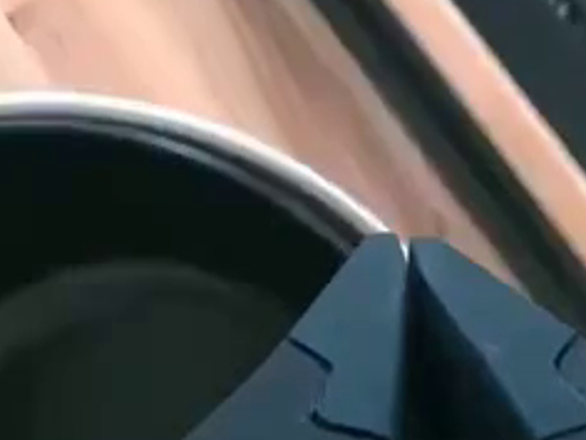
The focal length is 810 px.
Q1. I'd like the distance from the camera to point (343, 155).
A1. 30.0 cm.

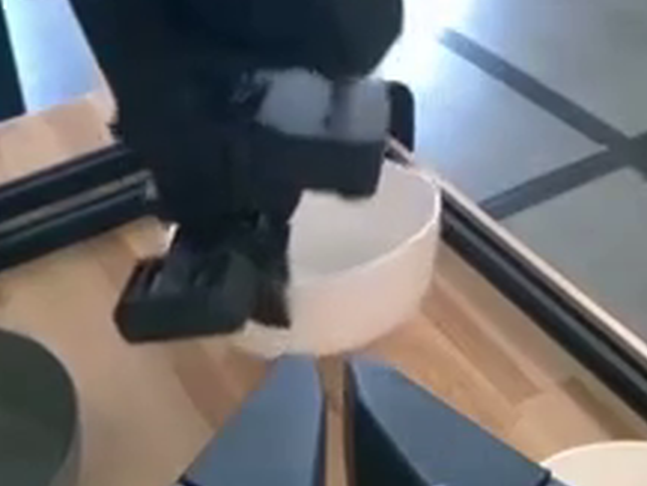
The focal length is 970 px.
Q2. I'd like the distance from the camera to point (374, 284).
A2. 52.3 cm.

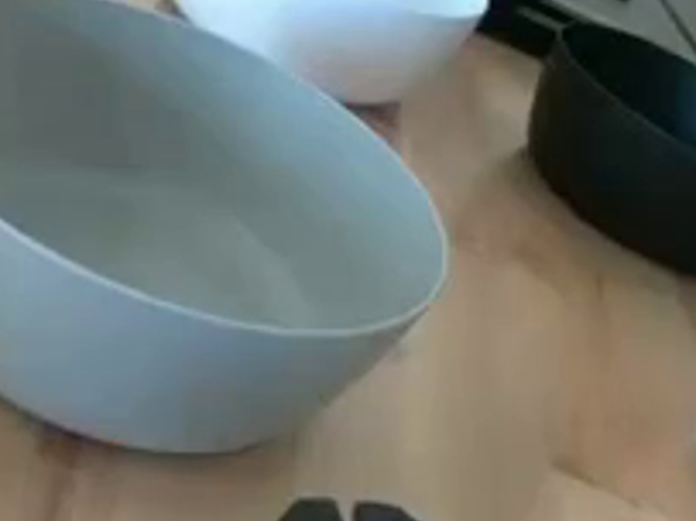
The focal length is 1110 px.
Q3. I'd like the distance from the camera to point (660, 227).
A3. 51.7 cm.

